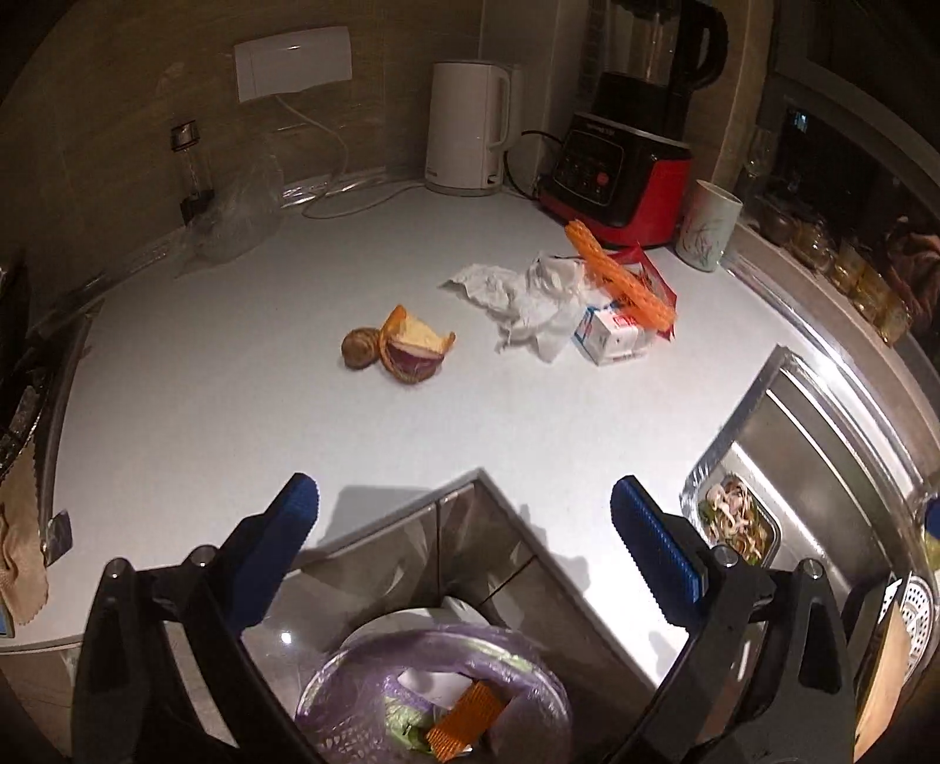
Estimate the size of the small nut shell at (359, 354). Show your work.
True size ≈ 3.3 cm
Endpoints: (359, 328), (359, 369)
Apparent size = 369 - 328 = 41 px
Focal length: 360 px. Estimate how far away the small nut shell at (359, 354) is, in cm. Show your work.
Depth = focal length * true size / apparent size = 360 * 3.3 / 41 = 29.0 cm
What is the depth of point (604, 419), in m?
0.279
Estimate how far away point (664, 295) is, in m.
0.383
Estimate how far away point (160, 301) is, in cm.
36.0
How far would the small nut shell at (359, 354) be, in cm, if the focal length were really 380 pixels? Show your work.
Depth = focal length * true size / apparent size = 380 * 3.3 / 41 = 30.6 cm
